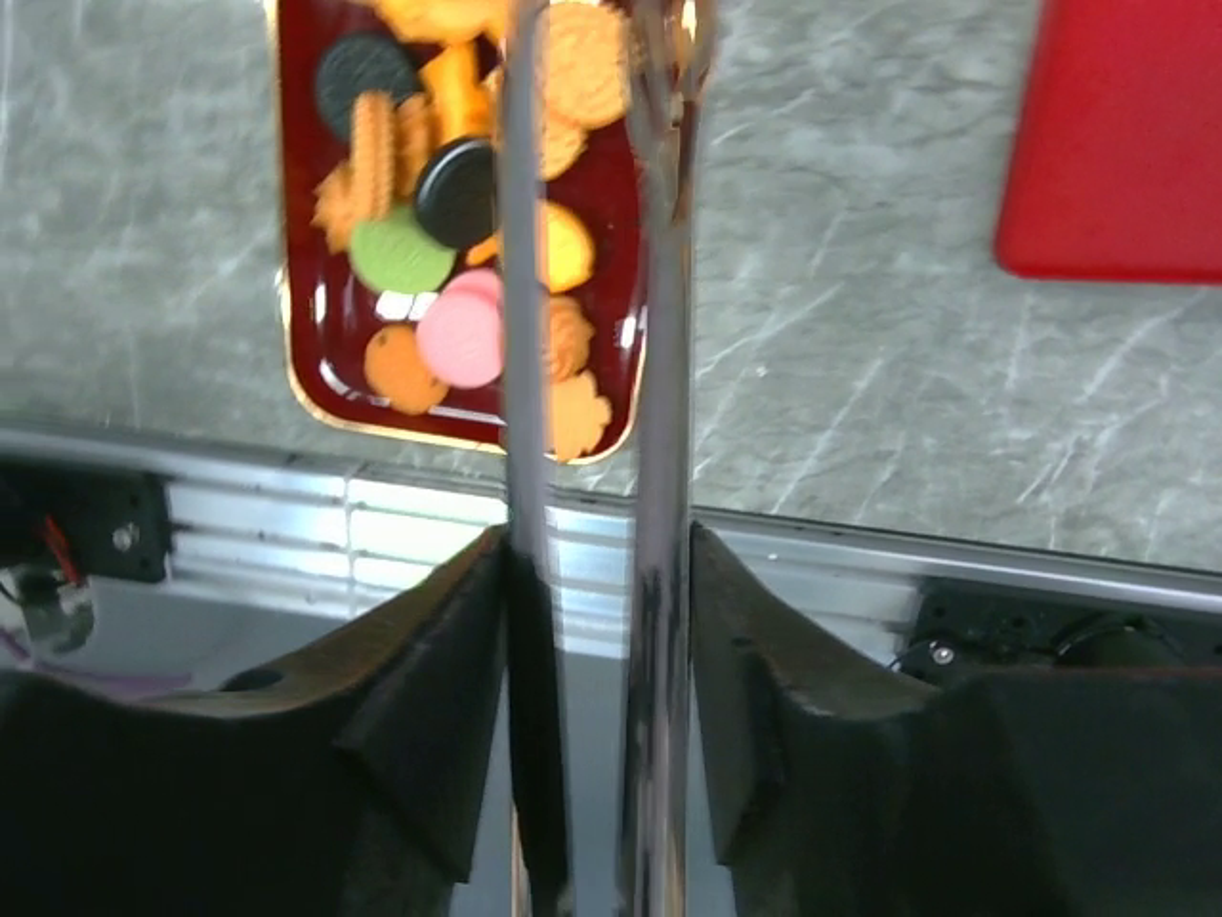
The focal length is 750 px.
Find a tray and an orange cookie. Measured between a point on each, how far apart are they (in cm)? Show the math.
Tray: pixel (333, 319), depth ≈ 35.8 cm
Orange cookie: pixel (396, 373), depth ≈ 35.9 cm
Gap in the image plane ≈ 3.9 cm
Depth gap = 35.9 - 35.8 = 0.1 cm
Distance = sqrt(gap in the image plane^2 + depth gap^2) = sqrt(3.9^2 + 0.1^2) = 3.9 cm
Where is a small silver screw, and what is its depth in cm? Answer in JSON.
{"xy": [125, 535], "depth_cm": 41.2}
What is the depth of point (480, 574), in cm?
12.1
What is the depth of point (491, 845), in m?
0.481
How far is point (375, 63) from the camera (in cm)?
30.1
